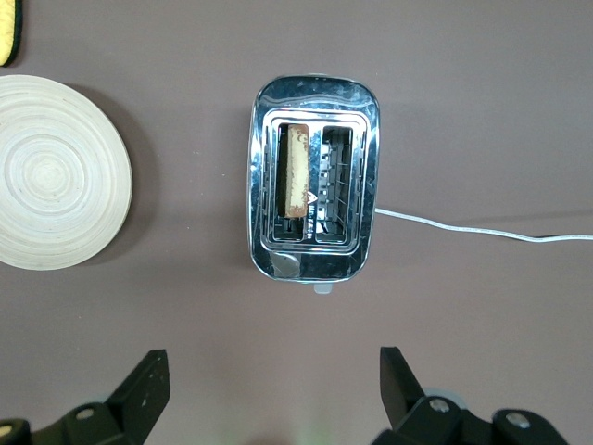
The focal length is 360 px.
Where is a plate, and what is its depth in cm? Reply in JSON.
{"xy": [65, 161], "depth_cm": 57.7}
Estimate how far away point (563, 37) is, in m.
0.569
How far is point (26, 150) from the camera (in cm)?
57.3
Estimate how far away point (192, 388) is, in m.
0.666
